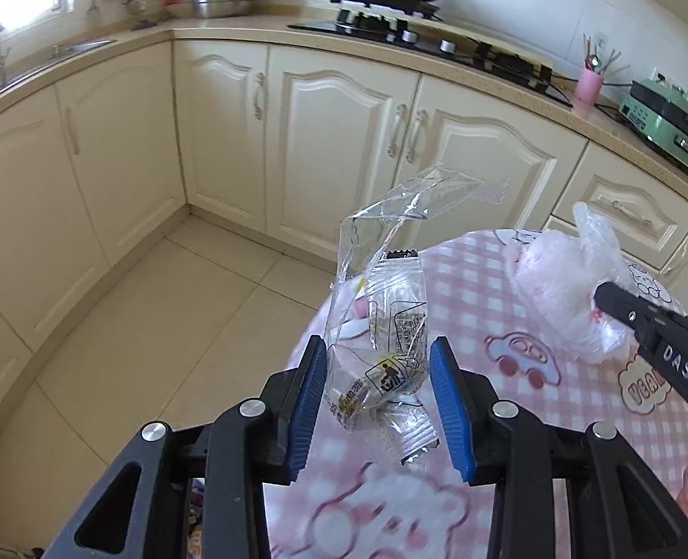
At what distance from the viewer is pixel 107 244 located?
940mm

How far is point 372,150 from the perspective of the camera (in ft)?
2.671

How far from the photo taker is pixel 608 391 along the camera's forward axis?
207 millimetres

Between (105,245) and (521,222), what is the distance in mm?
1268

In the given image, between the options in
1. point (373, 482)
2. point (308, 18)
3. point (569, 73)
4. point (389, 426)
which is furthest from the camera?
point (308, 18)

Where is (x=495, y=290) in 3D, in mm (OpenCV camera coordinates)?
(129, 11, 271)

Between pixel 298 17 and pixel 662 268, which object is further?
pixel 298 17

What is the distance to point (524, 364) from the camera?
0.223 metres

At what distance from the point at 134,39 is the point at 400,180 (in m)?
0.898

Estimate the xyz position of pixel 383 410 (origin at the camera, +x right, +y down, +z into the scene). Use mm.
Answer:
(15, 52, 127)

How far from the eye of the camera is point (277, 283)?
116.3cm

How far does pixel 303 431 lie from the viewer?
84 millimetres

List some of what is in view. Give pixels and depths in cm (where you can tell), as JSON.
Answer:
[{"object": "clear printed wrapper", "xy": [382, 320]}, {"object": "black hob", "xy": [432, 40], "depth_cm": 72.1}]

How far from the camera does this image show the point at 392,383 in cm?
12.6

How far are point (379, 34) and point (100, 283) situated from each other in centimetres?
117.5

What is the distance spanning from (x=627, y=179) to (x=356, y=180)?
2.314 feet

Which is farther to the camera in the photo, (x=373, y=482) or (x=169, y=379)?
(x=169, y=379)

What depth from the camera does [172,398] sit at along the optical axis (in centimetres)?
83.0
